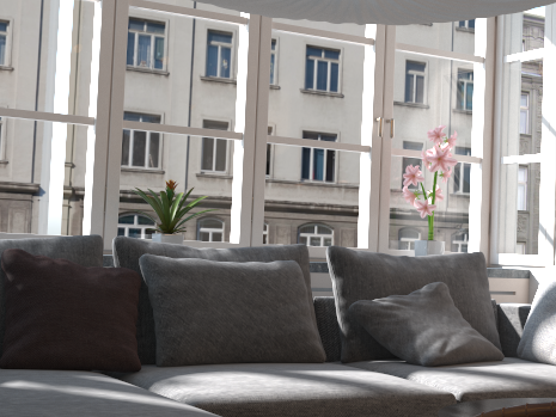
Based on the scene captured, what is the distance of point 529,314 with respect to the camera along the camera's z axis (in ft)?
14.4

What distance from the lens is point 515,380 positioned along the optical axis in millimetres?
3717

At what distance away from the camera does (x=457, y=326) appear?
420cm

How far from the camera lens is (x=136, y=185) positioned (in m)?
54.7

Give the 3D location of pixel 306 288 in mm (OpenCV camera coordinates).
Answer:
(113, 310, 4104)

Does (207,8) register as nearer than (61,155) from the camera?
No

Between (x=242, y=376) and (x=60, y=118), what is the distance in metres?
1.57

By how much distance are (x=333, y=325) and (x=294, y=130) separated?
5028cm

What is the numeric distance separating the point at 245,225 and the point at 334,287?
0.66 meters

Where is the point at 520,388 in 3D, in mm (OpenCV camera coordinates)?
(845, 629, 3642)

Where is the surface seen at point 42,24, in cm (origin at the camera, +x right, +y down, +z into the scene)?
(-1247, -980, 5715)

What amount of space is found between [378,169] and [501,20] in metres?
1.10

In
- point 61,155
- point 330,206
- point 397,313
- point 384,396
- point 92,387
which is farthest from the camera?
point 330,206

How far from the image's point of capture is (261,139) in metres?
4.87

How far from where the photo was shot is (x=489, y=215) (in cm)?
549

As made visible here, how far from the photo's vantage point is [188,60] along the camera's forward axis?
54935 millimetres

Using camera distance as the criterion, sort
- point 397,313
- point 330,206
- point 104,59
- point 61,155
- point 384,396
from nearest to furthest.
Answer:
1. point 384,396
2. point 397,313
3. point 104,59
4. point 61,155
5. point 330,206

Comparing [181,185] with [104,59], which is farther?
[181,185]

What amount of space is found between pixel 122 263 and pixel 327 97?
50952 millimetres

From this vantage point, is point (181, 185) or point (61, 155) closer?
point (61, 155)

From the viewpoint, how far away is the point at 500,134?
5446mm

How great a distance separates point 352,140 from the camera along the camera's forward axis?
178 feet

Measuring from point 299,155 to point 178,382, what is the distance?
51.1 m
